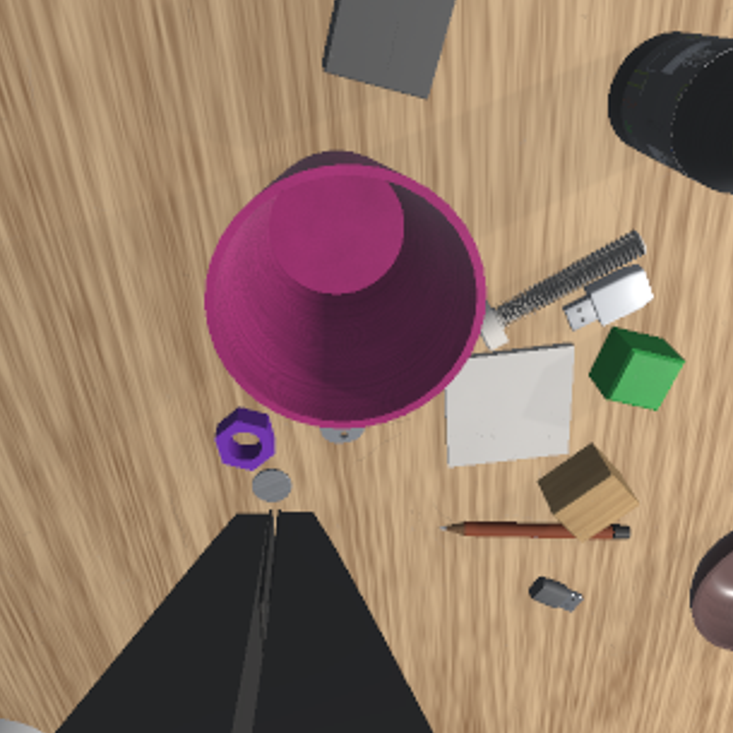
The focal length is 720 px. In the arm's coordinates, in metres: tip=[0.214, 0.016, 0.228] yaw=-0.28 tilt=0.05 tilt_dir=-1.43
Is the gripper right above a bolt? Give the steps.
Bolt: at (561, 284)
Spot straight below the gripper: (294, 216)
Error right in the image ≈ 0.112 m
Error up in the image ≈ -0.027 m
Image right, in the arm's axes = (cos(yaw), sin(yaw)) = (cos(-0.28), sin(-0.28)) = (0.961, -0.276)
Image up, in the arm's axes = (-sin(yaw), cos(yaw)) = (0.276, 0.961)
Move = error right × image right + error up × image up = 0.112 × (0.961, -0.276) + (-0.027) × (0.276, 0.961) = (0.100, -0.057) m
Target = tip + move = (0.214, 0.016) + (0.100, -0.057) = (0.314, -0.041) m
Distance to move = √(0.100² + (-0.057)²) = 0.115 m
Lined up (within 0.02 m)? 0.115 ≥ 0.02, so no
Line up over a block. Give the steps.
Block: at (388, 22)
Spot straight below the gripper: (294, 216)
Error right in the image ≈ 0.033 m
Error up in the image ≈ 0.072 m
Image right, in the arm's axes = (cos(yaw), sin(yaw)) = (cos(-0.28), sin(-0.28)) = (0.961, -0.276)
Image up, in the arm's axes = (-sin(yaw), cos(yaw)) = (0.276, 0.961)
Move = error right × image right + error up × image up = 0.033 × (0.961, -0.276) + 0.072 × (0.276, 0.961) = (0.052, 0.060) m
Target = tip + move = (0.214, 0.016) + (0.052, 0.060) = (0.266, 0.076) m
Distance to move = √(0.052² + 0.060²) = 0.079 m
Already lined up (within 0.02 m)? 0.079 ≥ 0.02, so no
